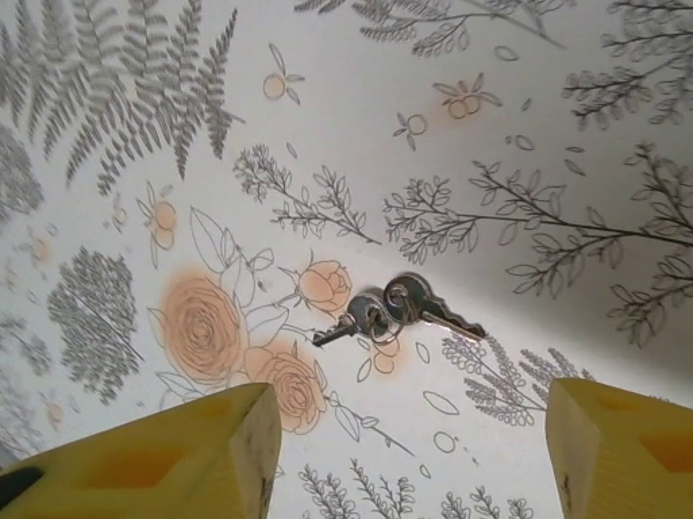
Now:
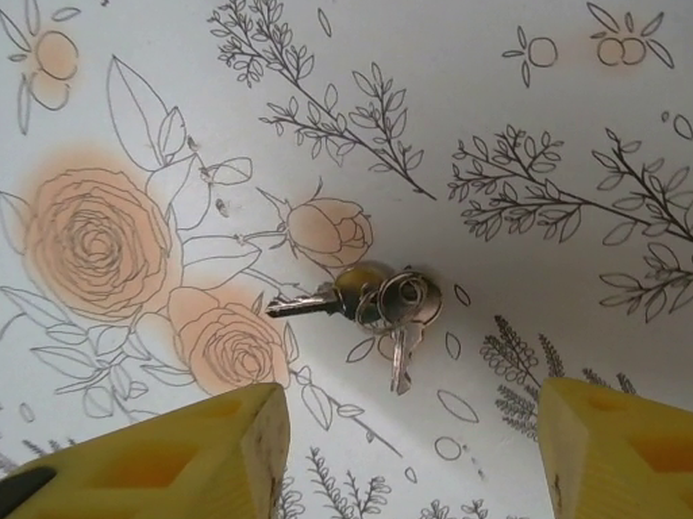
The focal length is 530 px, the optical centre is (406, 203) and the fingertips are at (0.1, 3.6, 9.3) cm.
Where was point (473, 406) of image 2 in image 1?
[451, 400]
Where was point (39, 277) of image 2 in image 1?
[175, 361]
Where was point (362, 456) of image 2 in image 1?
[387, 460]
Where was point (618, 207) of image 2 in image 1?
[500, 214]
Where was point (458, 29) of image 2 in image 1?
[364, 128]
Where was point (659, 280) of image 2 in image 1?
[551, 262]
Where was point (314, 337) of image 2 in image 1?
[333, 366]
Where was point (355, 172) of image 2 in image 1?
[330, 239]
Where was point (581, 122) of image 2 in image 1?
[455, 161]
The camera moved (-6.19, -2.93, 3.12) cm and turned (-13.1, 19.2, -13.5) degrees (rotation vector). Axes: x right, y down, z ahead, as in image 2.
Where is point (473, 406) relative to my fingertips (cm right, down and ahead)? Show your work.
Match in image 1: (451, 400)
Lens distortion: small
With the camera's turn undone = (451, 400) rotated by (13.1, -19.2, 13.5) degrees = (241, 260)
Disparity in x = 241 − 473 = -232 px
Pixels from centre = 241 − 406 = -165 px
Depth = (focal length × move right − pixels from centre × move ahead) / disparity = (530 × (-6.19) − (-165) × 3.12) / (-232) = (-3280.7 − (-514.8)) / (-232) = -2765.9 / (-232) = 11.9 cm
Right of the camera = (x − centre x) × depth / focal length = (473 − 406) × 11.9 / 530 = 1.5 cm
Down from the camera = (y − centre y) × depth / focal length = (406 − 203) × 11.9 / 530 = 4.6 cm
From the fingertips = (right, down, depth) − fingertips = (1.5, 4.6, 11.9) − (0.1, 3.6, 9.3) = (1.4, 1.0, 2.6) cm
Between the fingers? no
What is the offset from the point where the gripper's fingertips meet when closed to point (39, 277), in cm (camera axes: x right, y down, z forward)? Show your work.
Match in image 1: (175, 361)
Lens distortion: small
With the camera's turn undone = (175, 361) rotated by (13.1, -19.2, 13.5) degrees = (-94, 165)
Disparity in x = -94 − 39 = -133 px
Pixels from centre = -94 − 406 = -500 px
Depth = (focal length × move right − pixels from centre × move ahead) / disparity = (530 × (-6.19) − (-500) × 3.12) / (-133) = (-3280.7 − (-1560)) / (-133) = -1720.7 / (-133) = 12.9 cm
Right of the camera ≈ -9.1 cm
Down from the camera ≈ 1.8 cm
From the fingertips = (right, down, depth) − fingertips = (-9.1, 1.8, 12.9) − (0.1, 3.6, 9.3) = (-9.2, -1.8, 3.6) cm
Between the fingers? no
